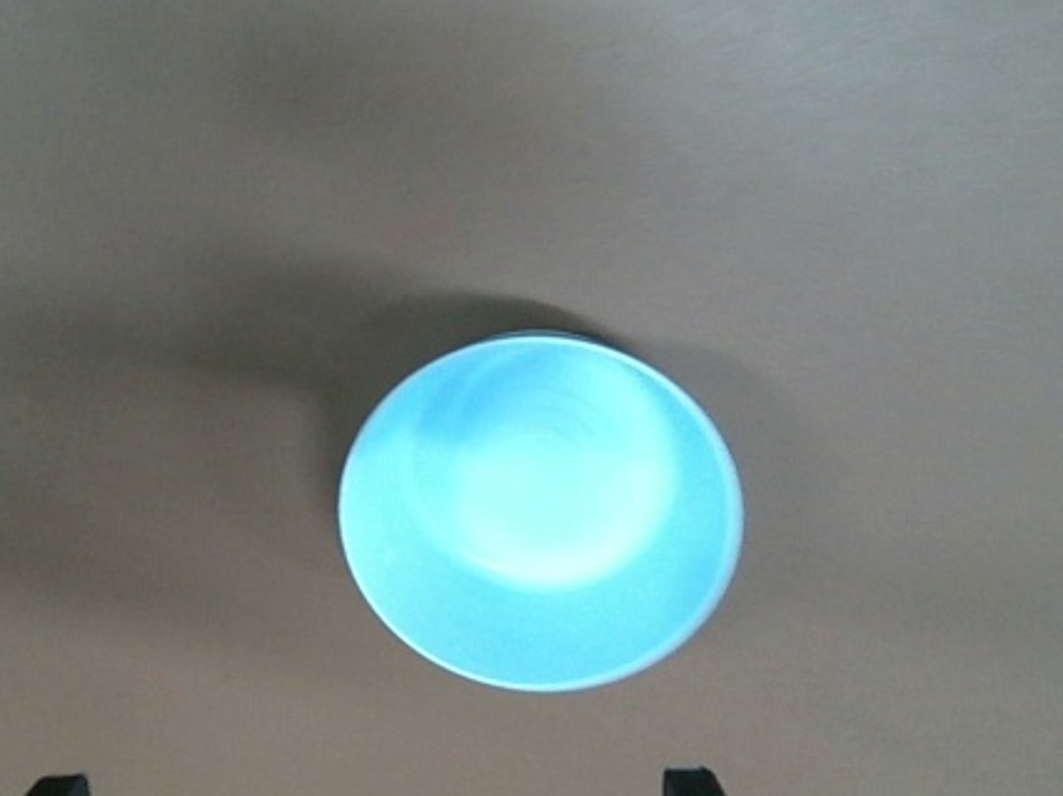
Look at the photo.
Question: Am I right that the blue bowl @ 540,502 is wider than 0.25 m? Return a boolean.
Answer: False

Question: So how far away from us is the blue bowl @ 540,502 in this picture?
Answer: 13.0 in

